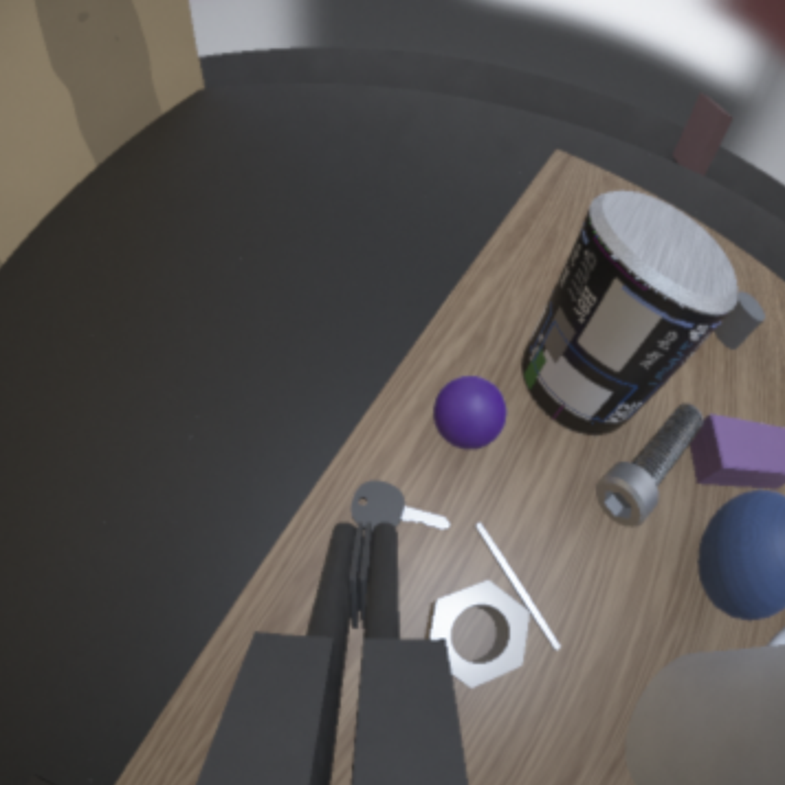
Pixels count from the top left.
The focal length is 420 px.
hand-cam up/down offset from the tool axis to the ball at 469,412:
Up 2 inches.
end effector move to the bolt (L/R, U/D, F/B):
Right 6 inches, then up 1 inch, then forward 1 inch.
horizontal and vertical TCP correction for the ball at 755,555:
Right 7 inches, then down 0 inches.
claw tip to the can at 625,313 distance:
5 inches.
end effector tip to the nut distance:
3 inches.
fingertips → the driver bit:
3 inches.
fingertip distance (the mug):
6 inches.
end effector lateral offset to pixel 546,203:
Right 6 inches.
